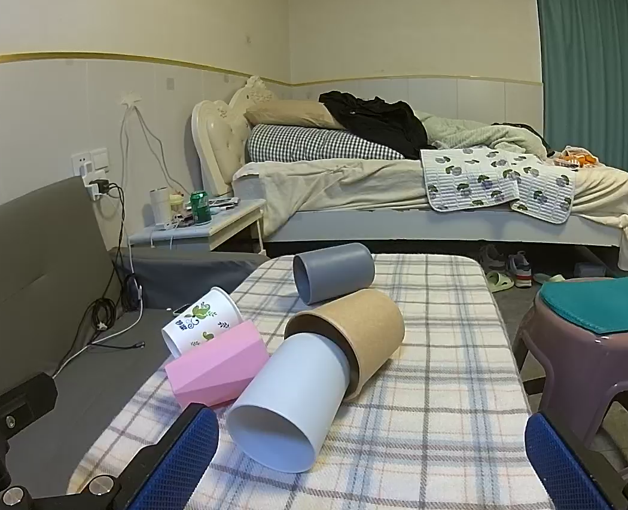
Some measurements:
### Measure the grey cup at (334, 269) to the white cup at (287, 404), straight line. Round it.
Around 28 cm.

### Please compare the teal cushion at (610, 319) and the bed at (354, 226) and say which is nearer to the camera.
The teal cushion.

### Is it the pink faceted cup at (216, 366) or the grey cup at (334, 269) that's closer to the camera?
The pink faceted cup.

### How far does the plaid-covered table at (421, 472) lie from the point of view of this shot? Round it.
Around 22 cm.

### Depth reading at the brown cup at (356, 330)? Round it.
Around 30 cm.

